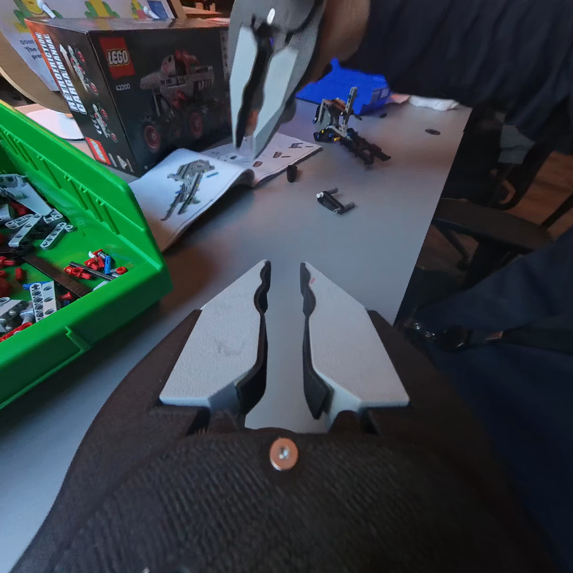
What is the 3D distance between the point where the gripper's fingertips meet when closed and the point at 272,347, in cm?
7.4

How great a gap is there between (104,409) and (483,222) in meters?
0.600

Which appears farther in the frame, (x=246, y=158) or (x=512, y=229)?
(x=512, y=229)

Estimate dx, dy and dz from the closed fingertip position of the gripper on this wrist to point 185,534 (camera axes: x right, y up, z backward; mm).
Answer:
(-17, -56, 112)

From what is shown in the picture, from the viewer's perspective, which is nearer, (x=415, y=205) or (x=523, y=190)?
(x=415, y=205)

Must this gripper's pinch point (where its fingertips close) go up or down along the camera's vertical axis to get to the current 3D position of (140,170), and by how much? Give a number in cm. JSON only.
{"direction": "up", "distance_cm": 14.0}

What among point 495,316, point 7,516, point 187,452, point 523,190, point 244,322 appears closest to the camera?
point 187,452

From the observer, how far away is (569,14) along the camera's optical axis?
24.3 centimetres

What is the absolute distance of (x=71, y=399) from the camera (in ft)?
0.510

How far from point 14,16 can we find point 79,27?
12.9 cm

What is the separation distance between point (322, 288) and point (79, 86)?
0.370 metres

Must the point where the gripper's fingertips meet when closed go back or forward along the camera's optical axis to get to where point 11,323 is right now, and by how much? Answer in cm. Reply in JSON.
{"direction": "forward", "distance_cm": 2.4}

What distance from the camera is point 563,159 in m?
2.499

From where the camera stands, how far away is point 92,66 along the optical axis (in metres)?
0.243

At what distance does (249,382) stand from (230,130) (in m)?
0.504

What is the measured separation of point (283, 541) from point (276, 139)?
52.2 cm

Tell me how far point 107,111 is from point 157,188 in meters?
0.091

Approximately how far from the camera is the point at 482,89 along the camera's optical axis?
0.296 meters

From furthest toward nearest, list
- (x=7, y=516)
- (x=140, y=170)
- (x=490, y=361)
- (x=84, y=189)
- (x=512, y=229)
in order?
(x=512, y=229) → (x=140, y=170) → (x=490, y=361) → (x=84, y=189) → (x=7, y=516)

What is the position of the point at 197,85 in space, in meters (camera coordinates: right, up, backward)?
(-0.129, 0.291, -0.348)

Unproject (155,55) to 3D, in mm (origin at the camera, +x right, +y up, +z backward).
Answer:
(-154, 271, -283)

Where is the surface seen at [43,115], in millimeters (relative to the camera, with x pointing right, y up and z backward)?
(-434, 305, -430)

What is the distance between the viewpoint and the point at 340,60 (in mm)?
278

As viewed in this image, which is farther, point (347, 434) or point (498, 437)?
point (498, 437)

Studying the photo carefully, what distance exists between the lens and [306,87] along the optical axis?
0.617m

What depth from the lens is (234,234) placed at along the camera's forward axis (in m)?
0.273

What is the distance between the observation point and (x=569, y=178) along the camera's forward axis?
2217mm
